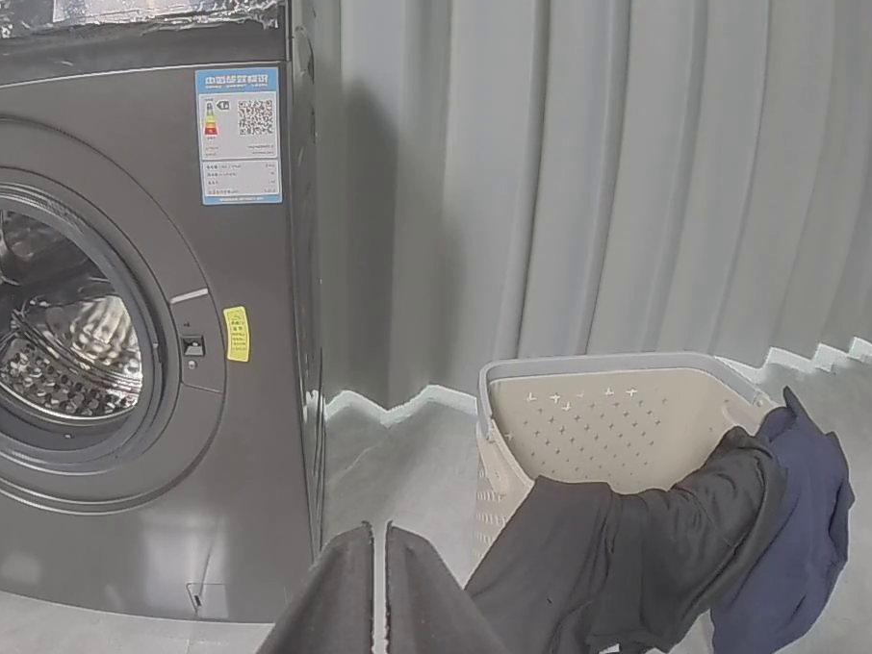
Query: To shift a zoomed-in viewing window from the blue-and-white label at pixel (x=237, y=102) over to the washer at pixel (x=44, y=297), would the window move left or right?
Result: left
Query: Trimming the picture from its right side, which would disappear sooner: the washer at pixel (x=44, y=297) or the small yellow sticker at pixel (x=237, y=313)?
Result: the small yellow sticker
